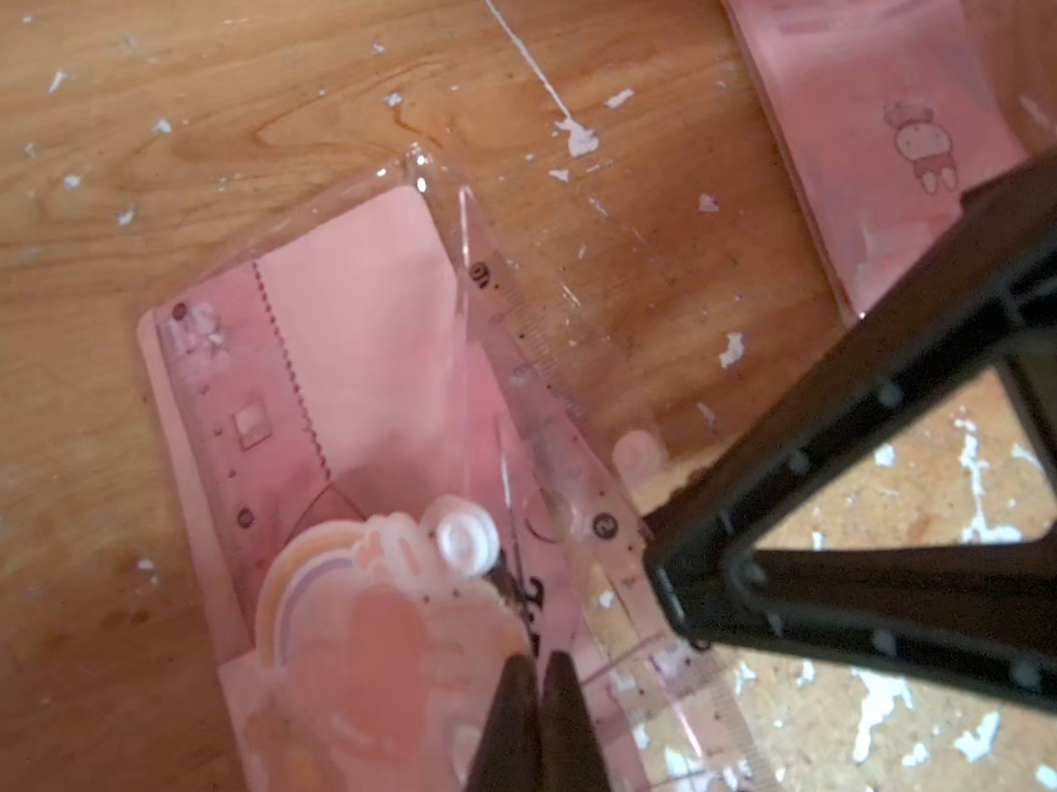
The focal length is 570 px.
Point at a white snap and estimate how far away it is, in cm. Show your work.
Location: (460, 541)
Endpoints: (440, 498), (488, 570)
Size in pixels = sqrt((488 - 440)^2 + (570 - 498)^2) = 87 px
True size ≈ 1.9 cm
Distance = focal length * true size / size in pixels = 570 * 1.9 / 87 = 12.4 cm
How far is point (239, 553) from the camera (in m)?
0.132
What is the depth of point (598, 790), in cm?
6.7
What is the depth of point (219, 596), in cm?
12.9
